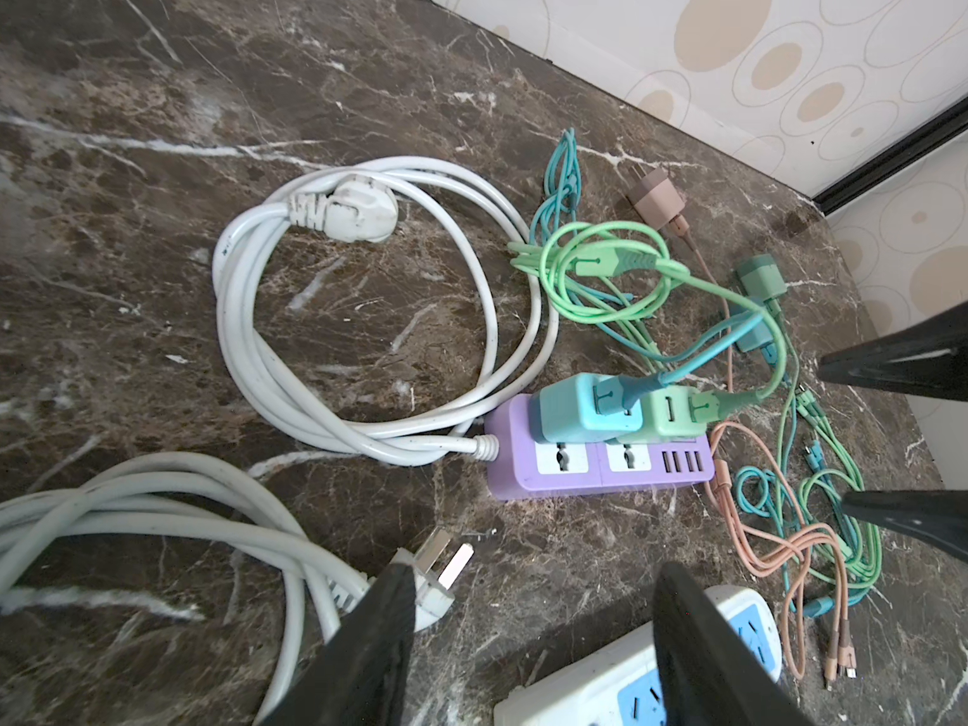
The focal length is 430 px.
Prompt: Working left-to-right across the frame, which of the white three-pin plug at x=433, y=602 and the green adapter at x=669, y=413 gets handled last, the green adapter at x=669, y=413 or the white three-pin plug at x=433, y=602?
Response: The green adapter.

Prompt: After the wrist spins the camera half a turn around its viewing axis, where would the white three-pin plug at x=433, y=602 be relative to the white power strip at x=593, y=690: left or right?
Response: Right.

Prompt: Which of the white three-pin plug at x=433, y=602 or the green adapter at x=669, y=413 survives longer if the picture is cropped upward from its bottom?
Response: The green adapter.

Prompt: Suppose a toss meant for the purple power strip at x=522, y=473 hit the green adapter at x=669, y=413 instead. Did it go wide to the right or left of the target, as seen by the camera?
Response: Right.

